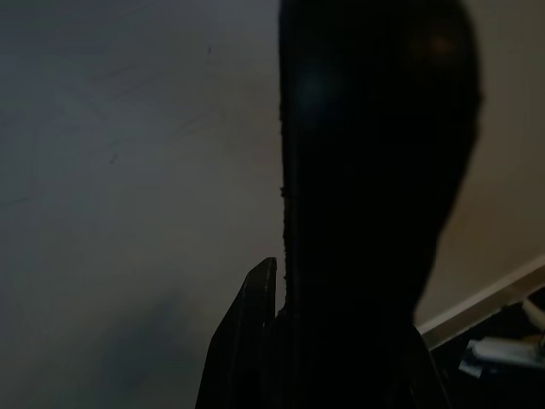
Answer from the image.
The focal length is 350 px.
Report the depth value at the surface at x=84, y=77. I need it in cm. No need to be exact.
Approximately 26 centimeters.
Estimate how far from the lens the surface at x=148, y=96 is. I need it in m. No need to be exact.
Approximately 0.29 meters.
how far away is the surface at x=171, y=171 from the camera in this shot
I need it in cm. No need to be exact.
Approximately 33 centimeters.
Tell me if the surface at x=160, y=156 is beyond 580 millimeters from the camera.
No.
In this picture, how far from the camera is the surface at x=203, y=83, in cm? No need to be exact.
Approximately 30 centimeters.
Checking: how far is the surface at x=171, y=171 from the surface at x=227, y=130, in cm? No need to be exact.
Approximately 7 centimeters.
